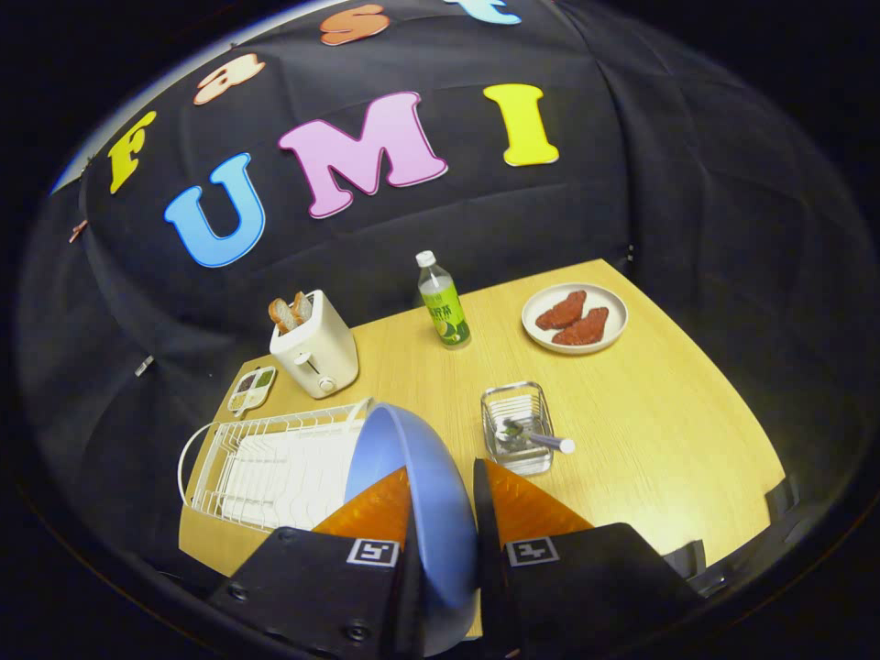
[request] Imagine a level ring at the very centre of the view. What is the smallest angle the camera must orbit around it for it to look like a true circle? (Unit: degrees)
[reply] 53
